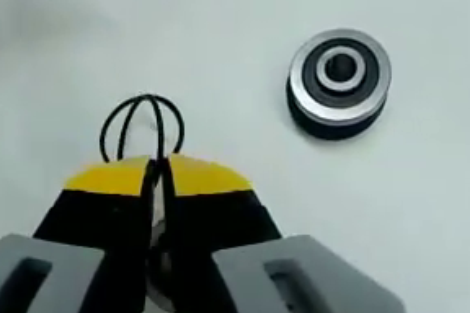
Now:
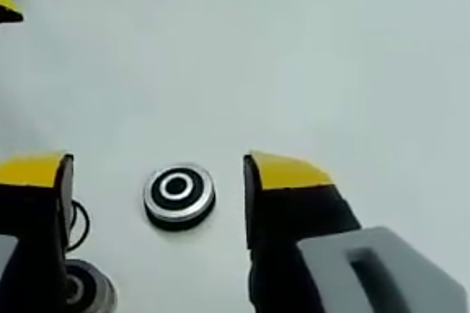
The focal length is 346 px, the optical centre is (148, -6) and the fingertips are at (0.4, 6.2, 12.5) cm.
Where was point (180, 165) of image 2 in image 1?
[340, 34]
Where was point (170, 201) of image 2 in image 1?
[330, 91]
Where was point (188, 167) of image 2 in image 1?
[353, 37]
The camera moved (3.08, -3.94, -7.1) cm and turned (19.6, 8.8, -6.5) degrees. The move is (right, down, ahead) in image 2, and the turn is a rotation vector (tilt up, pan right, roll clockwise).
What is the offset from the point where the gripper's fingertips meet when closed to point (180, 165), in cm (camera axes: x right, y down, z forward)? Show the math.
Same point in image 1: (340, 34)
Lens distortion: too large to triangulate
Depth ≈ 19.2 cm
Right of the camera ≈ 2.0 cm
Down from the camera ≈ 10.5 cm
Offset = (right, down, depth) - fingertips = (2.0, 10.5, 19.2) - (0.4, 6.2, 12.5) = (1.6, 4.3, 6.7) cm
Between the fingers? no
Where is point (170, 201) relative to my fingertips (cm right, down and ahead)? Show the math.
Same point in image 1: (330, 91)
Lens distortion: too large to triangulate
Depth ≈ 16.9 cm
Right of the camera ≈ 1.3 cm
Down from the camera ≈ 11.6 cm
Offset = (right, down, depth) - fingertips = (1.3, 11.6, 16.9) - (0.4, 6.2, 12.5) = (0.9, 5.4, 4.4) cm
Between the fingers? no
